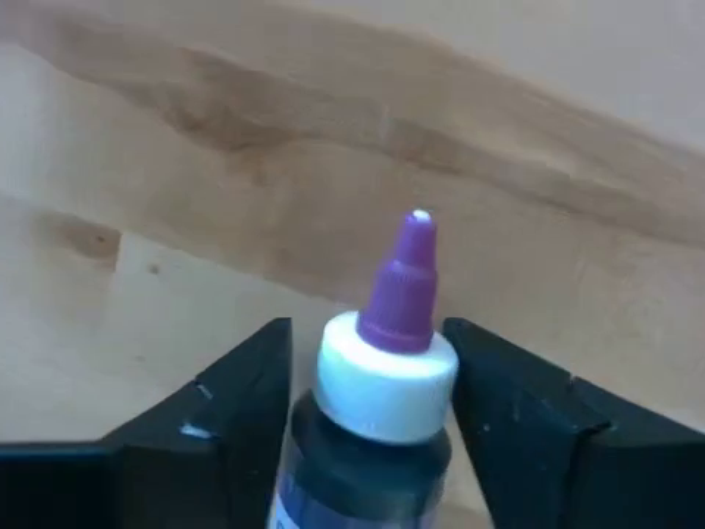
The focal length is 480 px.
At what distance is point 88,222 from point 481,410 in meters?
0.094

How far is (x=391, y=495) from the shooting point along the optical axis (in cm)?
8.4

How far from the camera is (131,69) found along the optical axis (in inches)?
3.86

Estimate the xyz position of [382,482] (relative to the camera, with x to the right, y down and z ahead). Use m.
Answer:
(0.005, 0.038, 0.085)

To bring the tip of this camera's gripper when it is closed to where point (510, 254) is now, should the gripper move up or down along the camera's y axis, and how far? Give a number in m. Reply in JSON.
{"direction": "up", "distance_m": 0.021}

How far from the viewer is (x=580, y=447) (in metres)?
0.059

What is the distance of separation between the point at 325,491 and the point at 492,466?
0.030m

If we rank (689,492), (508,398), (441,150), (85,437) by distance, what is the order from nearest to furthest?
1. (689,492)
2. (508,398)
3. (441,150)
4. (85,437)

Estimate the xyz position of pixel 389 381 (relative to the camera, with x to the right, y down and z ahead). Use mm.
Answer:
(6, 20, 83)

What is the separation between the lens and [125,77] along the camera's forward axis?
0.099 meters

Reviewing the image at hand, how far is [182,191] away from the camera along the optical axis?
0.346 feet

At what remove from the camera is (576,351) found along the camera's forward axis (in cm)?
11.3

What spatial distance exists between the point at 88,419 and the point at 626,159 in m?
0.144

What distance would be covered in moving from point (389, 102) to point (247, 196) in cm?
3.6

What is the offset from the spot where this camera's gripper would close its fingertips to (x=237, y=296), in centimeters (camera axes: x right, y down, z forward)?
(-3.3, -1.1, 0.3)

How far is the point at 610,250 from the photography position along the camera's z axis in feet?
0.344

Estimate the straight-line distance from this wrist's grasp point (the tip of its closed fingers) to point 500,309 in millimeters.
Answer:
29

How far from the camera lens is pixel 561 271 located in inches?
4.21

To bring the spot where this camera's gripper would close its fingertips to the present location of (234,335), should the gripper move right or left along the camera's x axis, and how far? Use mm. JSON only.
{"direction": "left", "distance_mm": 35}

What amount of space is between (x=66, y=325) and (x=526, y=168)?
11.5 centimetres

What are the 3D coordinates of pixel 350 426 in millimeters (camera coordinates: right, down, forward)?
(-1, 29, 87)

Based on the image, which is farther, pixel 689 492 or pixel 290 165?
pixel 290 165

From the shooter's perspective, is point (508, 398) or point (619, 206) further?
point (619, 206)

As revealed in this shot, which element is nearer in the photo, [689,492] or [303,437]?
[689,492]

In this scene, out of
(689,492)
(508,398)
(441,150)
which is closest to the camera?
(689,492)

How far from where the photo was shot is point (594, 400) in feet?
0.224

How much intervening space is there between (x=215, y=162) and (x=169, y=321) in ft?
0.134
